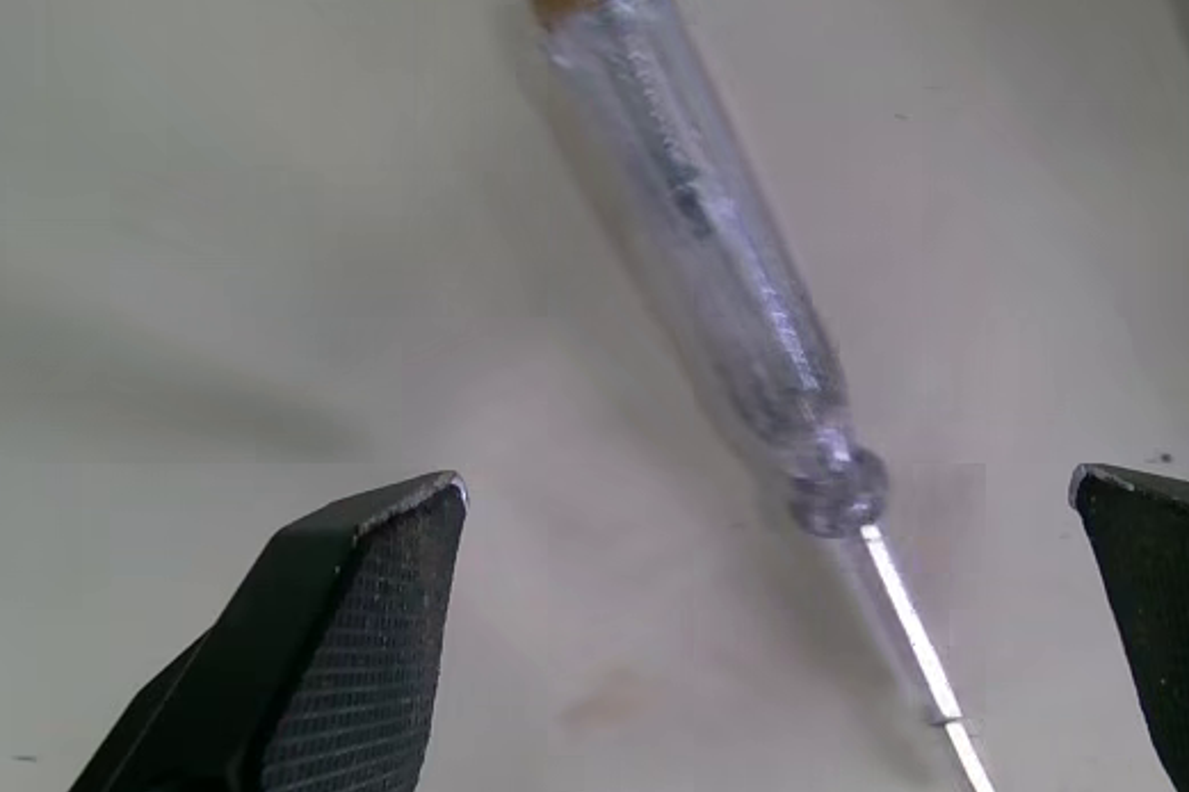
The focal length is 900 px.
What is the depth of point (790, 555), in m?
0.117
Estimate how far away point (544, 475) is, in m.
0.109
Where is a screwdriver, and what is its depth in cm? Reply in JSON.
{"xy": [717, 272], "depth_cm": 10.1}
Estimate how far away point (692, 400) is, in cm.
10.7
